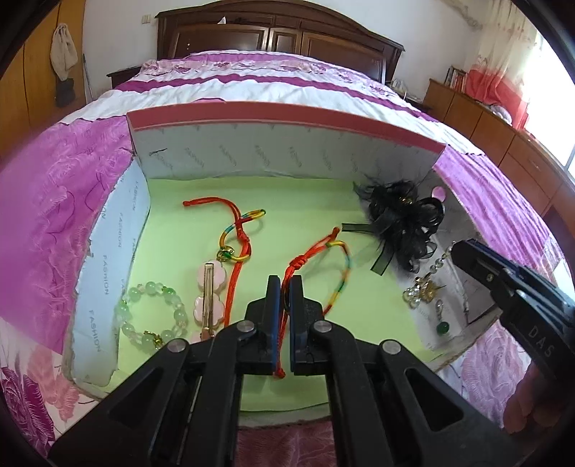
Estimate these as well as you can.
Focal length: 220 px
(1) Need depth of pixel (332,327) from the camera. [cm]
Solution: 7.5 cm
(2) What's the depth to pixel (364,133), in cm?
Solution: 15.2 cm
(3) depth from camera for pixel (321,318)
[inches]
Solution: 3.3 in
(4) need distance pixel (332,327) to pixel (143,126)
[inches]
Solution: 6.4 in
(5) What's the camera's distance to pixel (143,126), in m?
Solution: 0.118 m
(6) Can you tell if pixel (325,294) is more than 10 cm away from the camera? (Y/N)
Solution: Y
